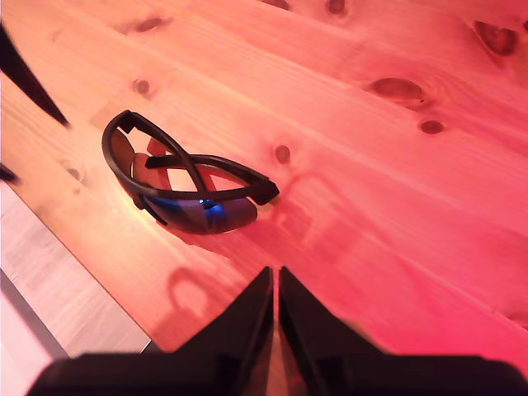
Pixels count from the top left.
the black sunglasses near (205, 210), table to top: 4.7 cm
